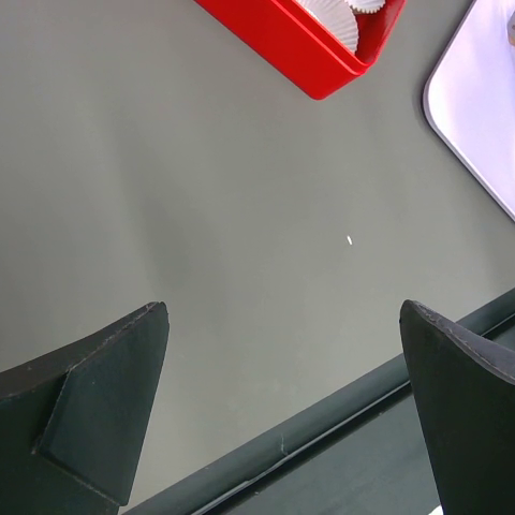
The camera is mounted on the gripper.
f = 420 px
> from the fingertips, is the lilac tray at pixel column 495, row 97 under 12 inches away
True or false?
False
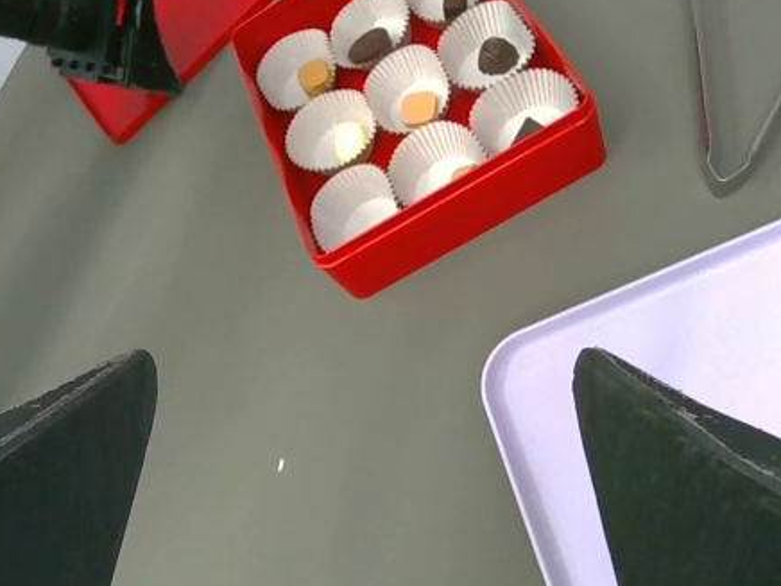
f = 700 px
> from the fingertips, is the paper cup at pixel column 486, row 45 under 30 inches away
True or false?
True
